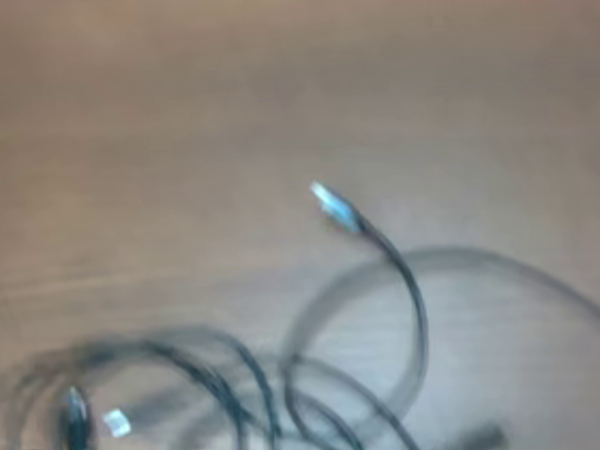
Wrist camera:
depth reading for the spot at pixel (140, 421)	44.7cm
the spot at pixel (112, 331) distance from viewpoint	46.9cm
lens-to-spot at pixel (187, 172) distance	50.3cm
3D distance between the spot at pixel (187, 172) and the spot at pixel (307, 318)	13.9cm
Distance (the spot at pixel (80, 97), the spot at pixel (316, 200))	20.5cm
